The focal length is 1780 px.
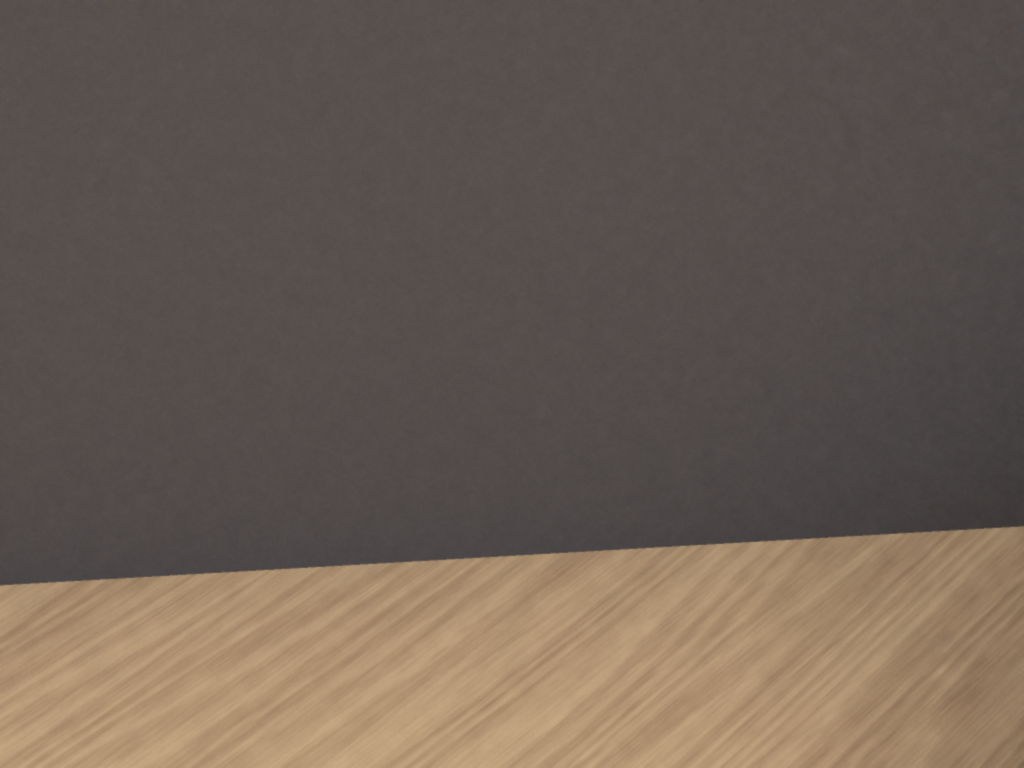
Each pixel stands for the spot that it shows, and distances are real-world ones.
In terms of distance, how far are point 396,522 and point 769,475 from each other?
3.74 inches

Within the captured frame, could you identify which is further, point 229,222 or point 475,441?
point 475,441

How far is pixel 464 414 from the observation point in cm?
42.2

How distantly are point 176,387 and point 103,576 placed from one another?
74mm

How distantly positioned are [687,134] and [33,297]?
14.3cm

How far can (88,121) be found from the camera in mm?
349

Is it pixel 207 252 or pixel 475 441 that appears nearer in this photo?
pixel 207 252

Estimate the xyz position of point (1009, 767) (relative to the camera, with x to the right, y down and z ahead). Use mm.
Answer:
(119, 92, 426)

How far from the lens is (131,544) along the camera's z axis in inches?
17.57

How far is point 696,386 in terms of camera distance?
42.3cm

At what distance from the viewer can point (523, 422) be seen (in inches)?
16.79

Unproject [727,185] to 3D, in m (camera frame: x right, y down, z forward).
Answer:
(0.046, -0.042, 0.377)

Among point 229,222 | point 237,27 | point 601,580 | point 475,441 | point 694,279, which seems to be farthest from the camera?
point 601,580

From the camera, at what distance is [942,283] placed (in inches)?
15.96

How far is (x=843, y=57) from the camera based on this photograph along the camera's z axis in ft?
1.165

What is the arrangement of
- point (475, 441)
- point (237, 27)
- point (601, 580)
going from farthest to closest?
point (601, 580) → point (475, 441) → point (237, 27)

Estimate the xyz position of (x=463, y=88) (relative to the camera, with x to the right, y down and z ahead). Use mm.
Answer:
(-10, -58, 352)

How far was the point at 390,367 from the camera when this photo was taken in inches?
16.07

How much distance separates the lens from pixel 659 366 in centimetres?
41.7

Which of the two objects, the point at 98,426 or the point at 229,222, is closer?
the point at 229,222

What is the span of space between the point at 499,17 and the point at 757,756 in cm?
19.1

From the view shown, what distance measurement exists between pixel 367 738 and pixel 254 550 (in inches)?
2.32

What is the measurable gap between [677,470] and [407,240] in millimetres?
105
